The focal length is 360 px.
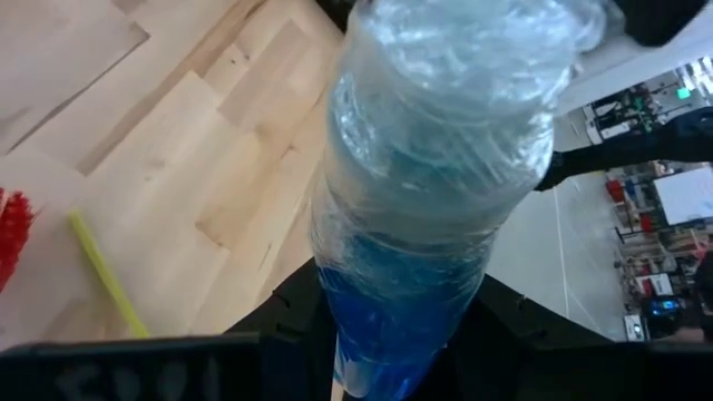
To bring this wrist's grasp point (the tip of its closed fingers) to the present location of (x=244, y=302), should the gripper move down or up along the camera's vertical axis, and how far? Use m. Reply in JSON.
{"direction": "down", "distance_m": 0.076}

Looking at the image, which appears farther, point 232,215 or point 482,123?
point 232,215

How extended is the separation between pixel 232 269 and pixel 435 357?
0.966ft

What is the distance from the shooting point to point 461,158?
6.2 centimetres

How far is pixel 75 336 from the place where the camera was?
0.826 feet

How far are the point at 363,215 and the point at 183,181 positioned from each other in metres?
0.31

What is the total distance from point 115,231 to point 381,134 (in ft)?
0.99

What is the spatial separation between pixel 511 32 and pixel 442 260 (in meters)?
0.04

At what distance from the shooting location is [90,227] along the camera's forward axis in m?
0.28

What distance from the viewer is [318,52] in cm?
53.2

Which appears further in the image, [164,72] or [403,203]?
[164,72]

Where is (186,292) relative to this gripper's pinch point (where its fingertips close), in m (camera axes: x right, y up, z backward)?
(-0.160, -0.059, -0.202)

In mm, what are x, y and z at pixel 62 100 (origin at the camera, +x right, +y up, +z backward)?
(-235, 81, -282)

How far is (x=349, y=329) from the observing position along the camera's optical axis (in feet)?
0.27

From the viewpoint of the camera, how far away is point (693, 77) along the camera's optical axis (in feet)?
10.18

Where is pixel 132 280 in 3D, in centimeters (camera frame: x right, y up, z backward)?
(-18.1, -6.2, -28.5)

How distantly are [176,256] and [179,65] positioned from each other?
0.19 metres

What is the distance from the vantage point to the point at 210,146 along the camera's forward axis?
36.3cm

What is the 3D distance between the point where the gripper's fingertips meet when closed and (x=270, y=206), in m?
0.30

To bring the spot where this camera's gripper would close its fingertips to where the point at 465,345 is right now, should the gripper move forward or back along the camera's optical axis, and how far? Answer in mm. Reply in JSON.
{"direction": "back", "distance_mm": 28}

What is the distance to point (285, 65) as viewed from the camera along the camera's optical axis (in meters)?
0.47

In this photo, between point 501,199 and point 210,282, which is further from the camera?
point 210,282

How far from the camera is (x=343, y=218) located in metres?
0.07

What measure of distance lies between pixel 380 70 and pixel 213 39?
41.1 centimetres

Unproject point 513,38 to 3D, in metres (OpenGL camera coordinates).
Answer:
(0.026, 0.028, -0.061)
